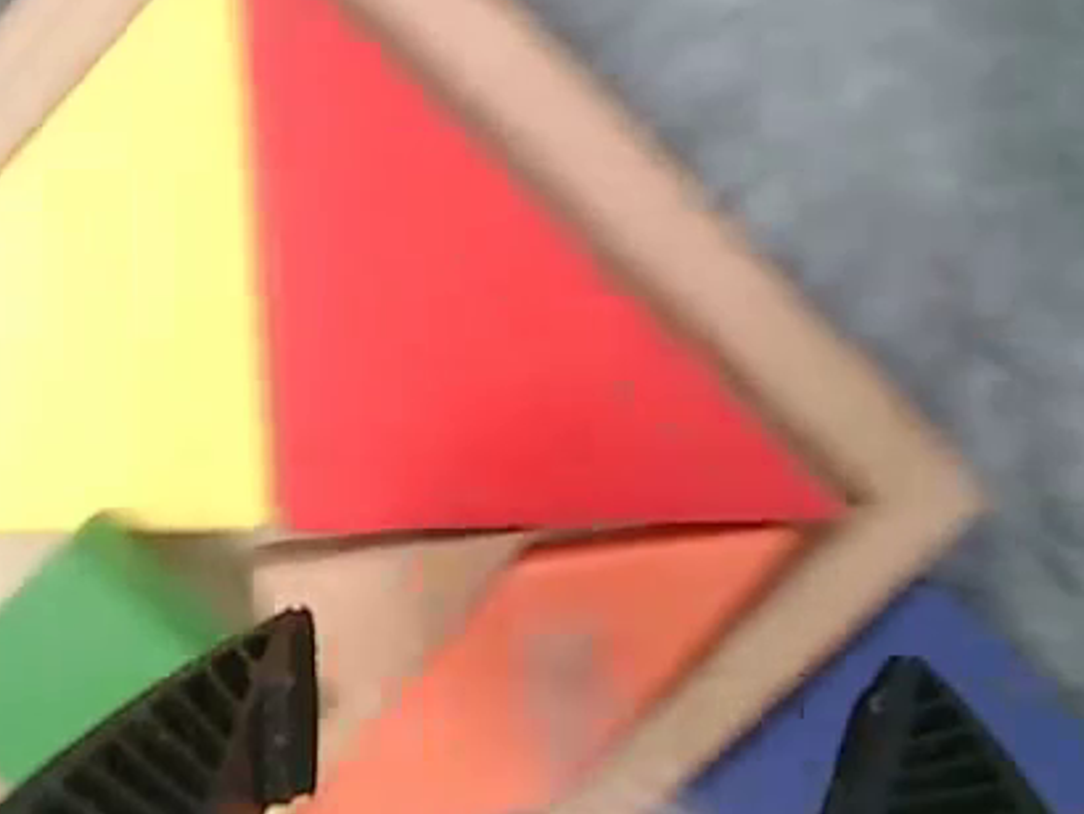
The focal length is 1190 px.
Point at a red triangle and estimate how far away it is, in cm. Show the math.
Pixel: (466, 379)
Edge pixels: (278, 490), (549, 212)
Size in pixels = √((549 − 278)² + (490 − 212)²) = 388 px
Physical size ≈ 4.5 cm
Depth = focal length × physical size ÷ size in pixels = 1190 × 4.5 ÷ 388 = 13.8 cm
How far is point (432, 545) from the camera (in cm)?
14.5
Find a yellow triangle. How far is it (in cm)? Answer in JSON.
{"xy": [59, 371], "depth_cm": 13.9}
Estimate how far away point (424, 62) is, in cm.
13.3
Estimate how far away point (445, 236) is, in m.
0.136
